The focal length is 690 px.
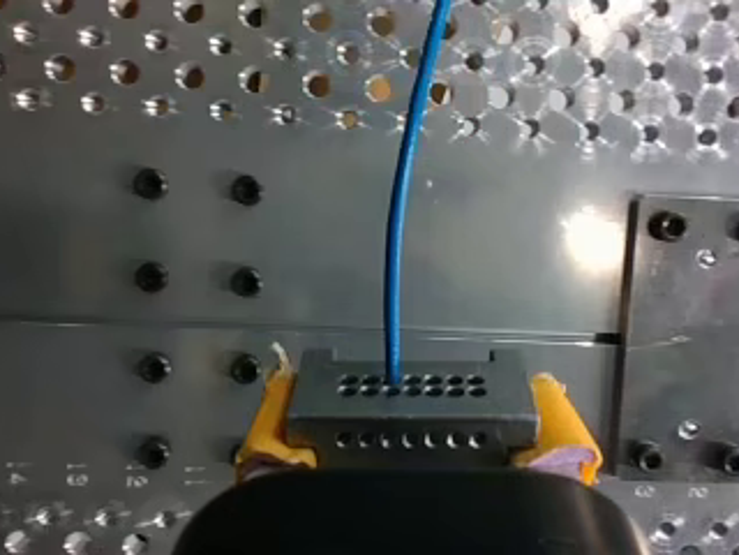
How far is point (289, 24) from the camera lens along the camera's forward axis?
0.738ft

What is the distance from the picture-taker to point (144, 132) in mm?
228

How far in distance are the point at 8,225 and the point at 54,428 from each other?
0.069m

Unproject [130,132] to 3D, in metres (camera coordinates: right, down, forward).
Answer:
(-0.076, -0.046, 0.228)

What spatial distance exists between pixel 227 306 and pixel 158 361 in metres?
0.030

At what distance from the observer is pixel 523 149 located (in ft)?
0.757

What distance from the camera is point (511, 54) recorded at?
22.7 centimetres

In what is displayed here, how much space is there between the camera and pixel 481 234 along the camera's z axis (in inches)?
9.21

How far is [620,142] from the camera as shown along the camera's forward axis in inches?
9.10

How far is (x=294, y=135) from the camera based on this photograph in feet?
0.752

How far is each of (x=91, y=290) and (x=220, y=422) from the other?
61 millimetres

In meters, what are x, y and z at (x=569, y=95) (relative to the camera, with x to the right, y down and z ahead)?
(0.066, -0.060, 0.229)

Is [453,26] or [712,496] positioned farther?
[712,496]

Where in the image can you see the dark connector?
(407, 394)

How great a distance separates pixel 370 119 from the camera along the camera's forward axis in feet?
0.750

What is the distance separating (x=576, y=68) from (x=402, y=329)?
0.340ft
